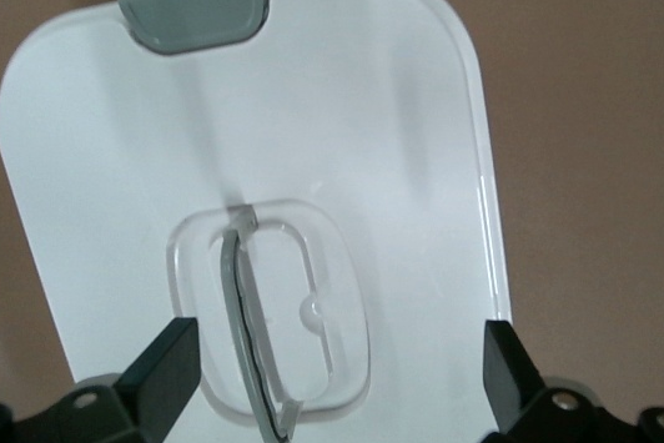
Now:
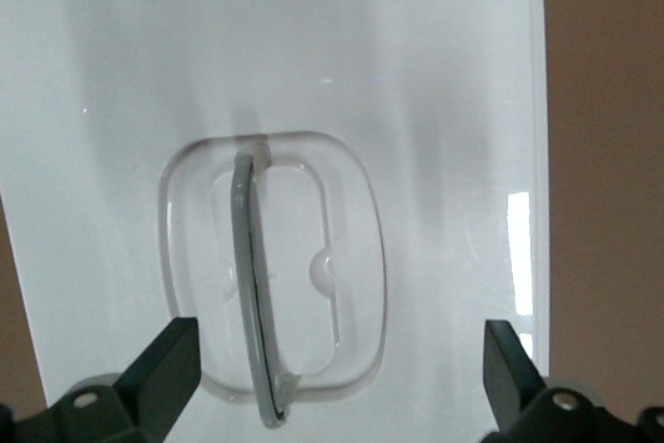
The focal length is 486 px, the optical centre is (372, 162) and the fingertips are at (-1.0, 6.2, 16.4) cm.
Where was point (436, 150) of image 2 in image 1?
[395, 207]
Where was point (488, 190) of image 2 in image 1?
[444, 237]
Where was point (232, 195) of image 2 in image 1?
[222, 254]
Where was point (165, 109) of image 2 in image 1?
[164, 188]
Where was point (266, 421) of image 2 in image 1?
out of view
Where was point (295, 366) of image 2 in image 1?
[296, 393]
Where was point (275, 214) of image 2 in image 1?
[265, 268]
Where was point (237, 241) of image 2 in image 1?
[226, 290]
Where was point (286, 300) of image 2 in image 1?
[283, 339]
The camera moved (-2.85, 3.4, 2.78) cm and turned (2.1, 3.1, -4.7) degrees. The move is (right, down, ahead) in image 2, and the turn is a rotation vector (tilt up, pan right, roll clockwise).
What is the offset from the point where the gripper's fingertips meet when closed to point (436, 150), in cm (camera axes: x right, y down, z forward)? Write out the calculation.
In image 1: (395, 207)
Lens distortion: small
Without the rotation = (395, 207) rotated by (-2.1, -3.1, 4.7) degrees = (364, 226)
Parallax in y = 226 − 150 = 76 px
Pixels from centre = 226 − 162 = 64 px
Depth = (focal length × move down − pixels from centre × move ahead) / parallax = (486 × 3.4 − 64 × 2.78) / 76 = (1652.4 − 177.92) / 76 = 1474.48 / 76 = 19.4 cm
Right of the camera = (x − centre x) × depth / focal length = (436 − 372) × 19.4 / 486 = 2.6 cm
Down from the camera = (y − centre y) × depth / focal length = (150 − 162) × 19.4 / 486 = -0.5 cm
Offset = (right, down, depth) − fingertips = (2.6, -0.5, 19.4) − (-1.0, 6.2, 16.4) = (3.6, -6.7, 3.0) cm
Between the fingers? no
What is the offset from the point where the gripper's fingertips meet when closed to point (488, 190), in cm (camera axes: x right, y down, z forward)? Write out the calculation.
In image 1: (444, 237)
Lens distortion: small
Without the rotation = (444, 237) rotated by (-2.1, -3.1, 4.7) degrees = (411, 259)
Parallax in x = 411 − 488 = -77 px
Pixels from centre = 411 − 372 = 39 px
Depth = (focal length × move right − pixels from centre × move ahead) / parallax = (486 × (-2.85) − 39 × 2.78) / (-77) = (-1385.1 − 108.42) / (-77) = -1493.52 / (-77) = 19.4 cm
Right of the camera = (x − centre x) × depth / focal length = (488 − 372) × 19.4 / 486 = 4.6 cm
Down from the camera = (y − centre y) × depth / focal length = (190 − 162) × 19.4 / 486 = 1.1 cm
Offset = (right, down, depth) − fingertips = (4.6, 1.1, 19.4) − (-1.0, 6.2, 16.4) = (5.6, -5.1, 3.0) cm
Between the fingers? no
